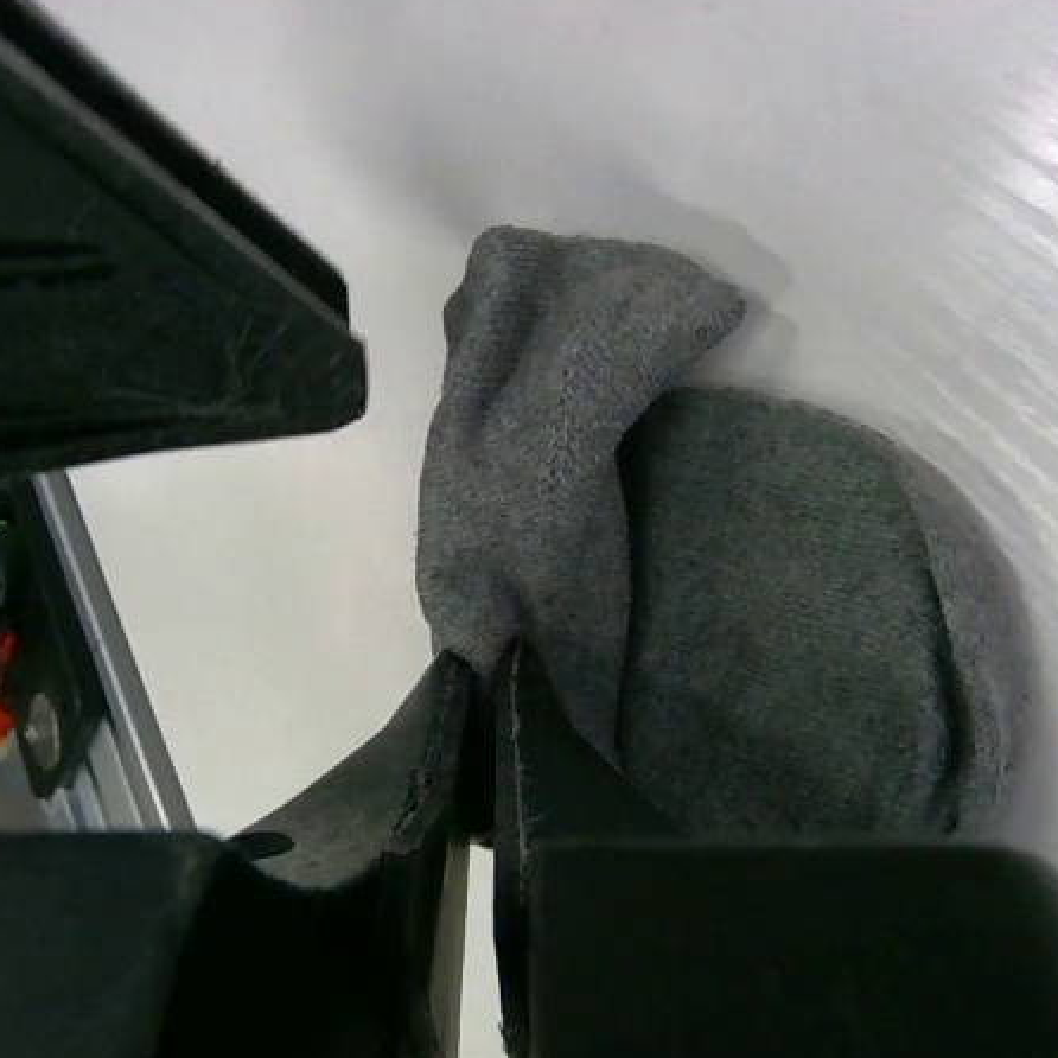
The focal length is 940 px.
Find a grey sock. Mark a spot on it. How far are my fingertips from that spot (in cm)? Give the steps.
Where the fingertips would meet: pixel (491, 666), depth ≈ 14.9 cm
Grey sock: pixel (769, 620), depth ≈ 13.8 cm
Forward = object depth - fingertip depth = 13.8 - 14.9 = -1.1 cm
Right of the fingertips ≈ 4.1 cm
Down from the fingertips ≈ -0.8 cm
Distance = √(forward² + right² + down²) = √((-1.1)² + 4.1² + (-0.8)²) = 4.3 cm
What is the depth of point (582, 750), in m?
0.099
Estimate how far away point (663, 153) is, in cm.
16.4
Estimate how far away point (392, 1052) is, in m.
0.064
